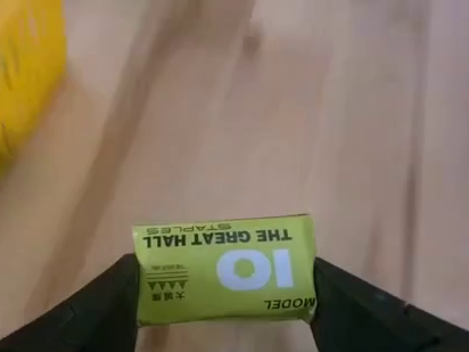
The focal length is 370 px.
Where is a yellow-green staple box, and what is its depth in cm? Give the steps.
Pixel: (224, 268)
Edge pixels: (223, 221), (227, 318)
Span in the image = sqrt((227 - 223)**2 + (318 - 221)**2) = 97 px
Actual span ~ 2.6 cm
Depth = focal length * actual span / span in the image = 370 * 2.6 / 97 = 9.9 cm
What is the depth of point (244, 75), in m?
0.180
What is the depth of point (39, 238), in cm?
14.4
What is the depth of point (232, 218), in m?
0.147
